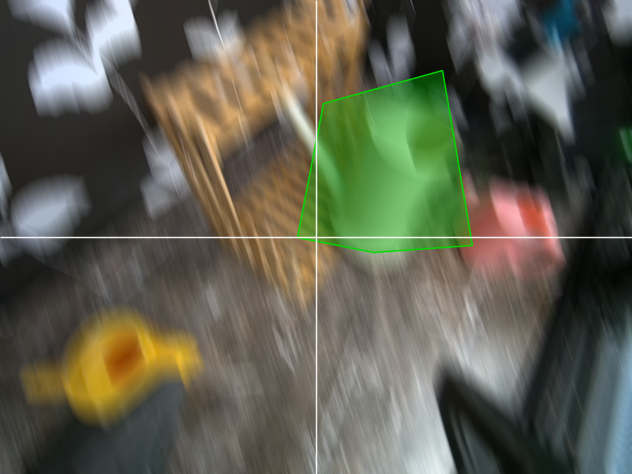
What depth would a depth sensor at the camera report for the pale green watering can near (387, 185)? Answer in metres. 0.332 m.
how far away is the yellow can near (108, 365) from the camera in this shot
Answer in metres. 0.305 m.
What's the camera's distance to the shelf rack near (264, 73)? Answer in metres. 0.308 m.
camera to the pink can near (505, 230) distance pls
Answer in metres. 0.426 m.
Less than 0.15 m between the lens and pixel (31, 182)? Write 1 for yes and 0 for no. 0
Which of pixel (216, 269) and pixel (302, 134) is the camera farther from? Pixel (216, 269).
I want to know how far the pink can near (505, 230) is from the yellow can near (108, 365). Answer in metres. 0.573 m.
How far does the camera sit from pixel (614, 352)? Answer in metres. 0.455 m.
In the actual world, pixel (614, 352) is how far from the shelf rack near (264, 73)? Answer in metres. 0.671 m.
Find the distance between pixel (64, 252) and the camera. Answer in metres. 0.460 m.
